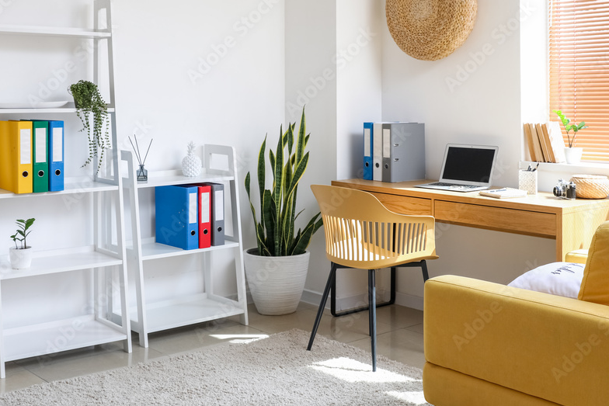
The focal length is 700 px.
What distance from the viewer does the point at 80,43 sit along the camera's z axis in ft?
11.4

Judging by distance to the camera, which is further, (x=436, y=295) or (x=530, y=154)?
(x=530, y=154)

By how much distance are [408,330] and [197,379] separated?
1247 millimetres

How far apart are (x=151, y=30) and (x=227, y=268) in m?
1.44

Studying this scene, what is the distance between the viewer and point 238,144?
415 cm

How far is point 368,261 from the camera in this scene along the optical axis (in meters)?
3.18

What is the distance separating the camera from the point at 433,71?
159 inches

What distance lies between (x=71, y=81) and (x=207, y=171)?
0.87 meters

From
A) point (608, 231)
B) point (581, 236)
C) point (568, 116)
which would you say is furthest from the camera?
point (568, 116)

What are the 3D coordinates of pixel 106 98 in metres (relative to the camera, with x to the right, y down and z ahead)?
(-1.02, -0.54, 3.59)

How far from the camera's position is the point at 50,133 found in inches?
122

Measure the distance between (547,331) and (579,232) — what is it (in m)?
1.24

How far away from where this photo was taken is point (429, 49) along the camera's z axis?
3.90 m

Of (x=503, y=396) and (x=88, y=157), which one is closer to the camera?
(x=503, y=396)

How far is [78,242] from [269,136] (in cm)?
132

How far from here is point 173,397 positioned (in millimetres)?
2817

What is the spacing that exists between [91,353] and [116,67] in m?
1.43

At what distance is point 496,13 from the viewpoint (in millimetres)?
3724

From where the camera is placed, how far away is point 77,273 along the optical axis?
3.58 metres

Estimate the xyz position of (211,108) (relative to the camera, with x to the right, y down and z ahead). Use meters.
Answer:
(-0.53, -0.54, 4.00)

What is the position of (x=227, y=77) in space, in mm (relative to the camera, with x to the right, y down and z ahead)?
(-448, -729, 4056)

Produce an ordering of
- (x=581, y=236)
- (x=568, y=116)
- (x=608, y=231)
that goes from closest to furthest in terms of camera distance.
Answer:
(x=608, y=231)
(x=581, y=236)
(x=568, y=116)

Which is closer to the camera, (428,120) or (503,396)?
(503,396)
